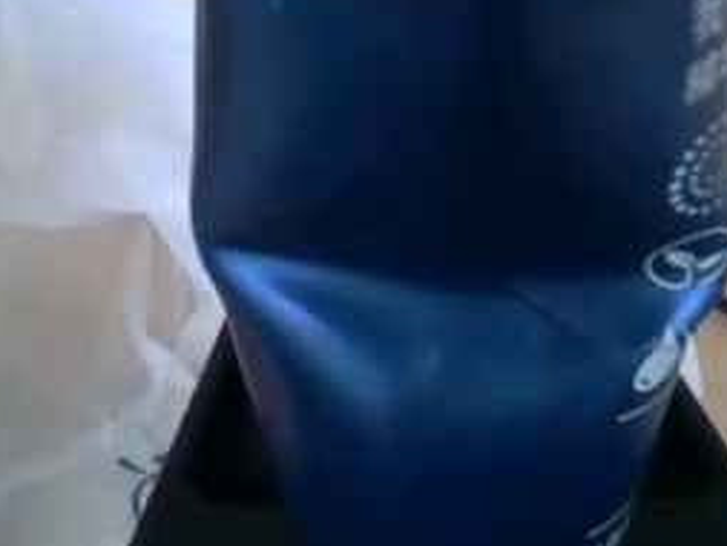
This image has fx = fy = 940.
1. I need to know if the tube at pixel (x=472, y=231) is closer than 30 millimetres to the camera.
nope
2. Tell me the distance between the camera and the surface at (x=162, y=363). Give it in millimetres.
271
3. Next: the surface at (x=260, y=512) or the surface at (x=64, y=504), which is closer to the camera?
surface at (x=260, y=512)
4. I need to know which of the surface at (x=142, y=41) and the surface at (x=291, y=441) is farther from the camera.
surface at (x=142, y=41)
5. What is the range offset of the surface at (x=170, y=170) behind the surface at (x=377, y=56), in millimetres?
227
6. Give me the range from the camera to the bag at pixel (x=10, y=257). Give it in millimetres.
268
